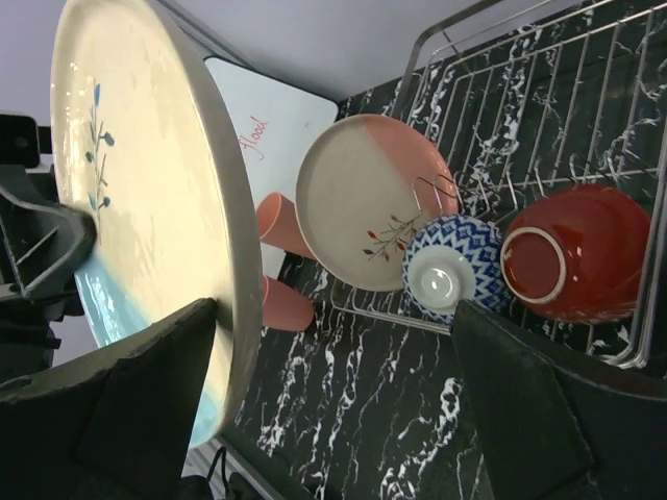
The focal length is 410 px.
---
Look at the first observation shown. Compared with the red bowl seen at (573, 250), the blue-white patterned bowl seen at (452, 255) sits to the left in the photo.
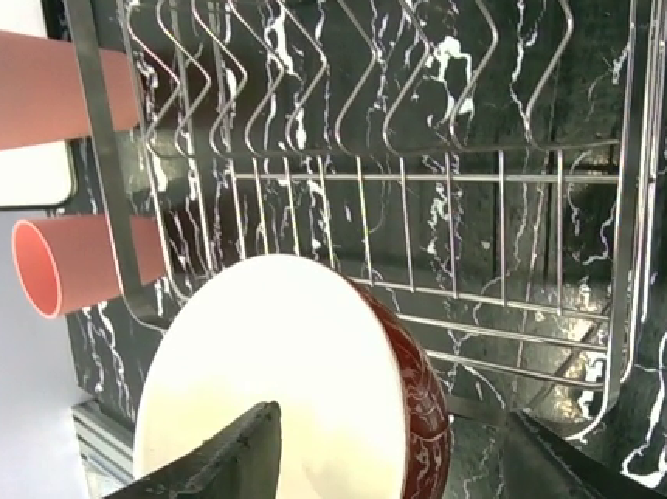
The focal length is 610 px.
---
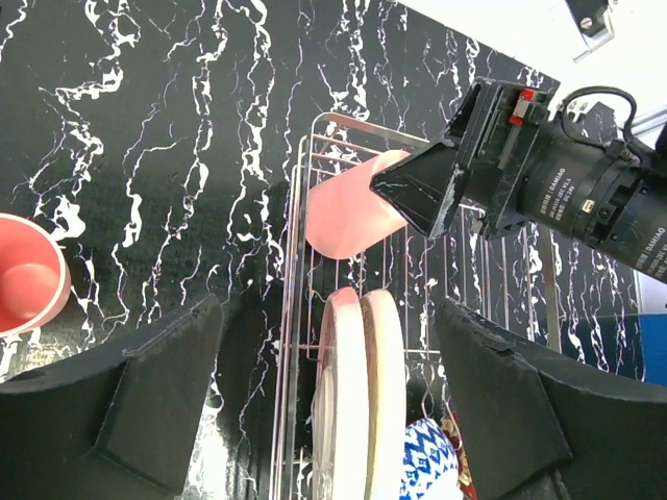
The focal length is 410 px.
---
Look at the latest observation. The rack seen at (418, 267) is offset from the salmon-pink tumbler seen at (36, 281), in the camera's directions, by 14.2 inches right, 0.2 inches up and 7.1 inches forward.
